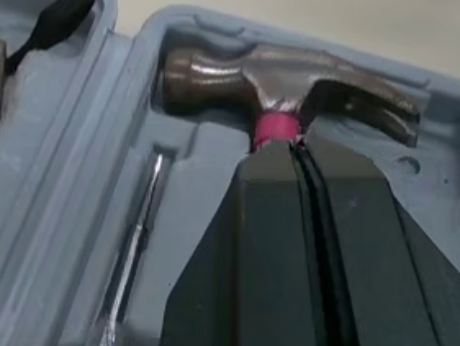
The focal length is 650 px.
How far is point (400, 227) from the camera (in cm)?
7.1
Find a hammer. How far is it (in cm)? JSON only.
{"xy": [275, 84], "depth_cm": 18.8}
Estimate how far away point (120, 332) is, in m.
0.140
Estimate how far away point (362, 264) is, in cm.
6.6
